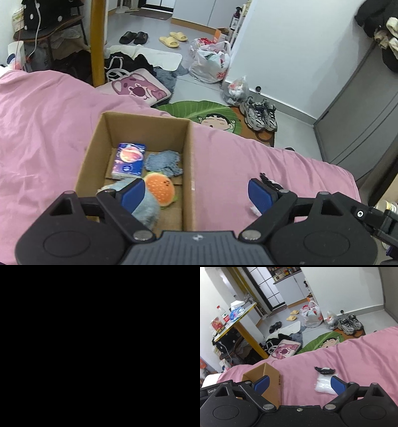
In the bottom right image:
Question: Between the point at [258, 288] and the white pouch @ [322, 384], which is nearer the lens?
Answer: the white pouch @ [322, 384]

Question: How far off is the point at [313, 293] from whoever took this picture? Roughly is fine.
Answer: approx. 1141 millimetres

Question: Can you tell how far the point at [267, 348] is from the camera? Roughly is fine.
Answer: approx. 1319 millimetres

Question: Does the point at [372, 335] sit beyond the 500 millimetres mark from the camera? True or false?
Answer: false

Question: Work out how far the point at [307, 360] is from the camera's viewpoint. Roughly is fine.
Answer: approx. 419 millimetres

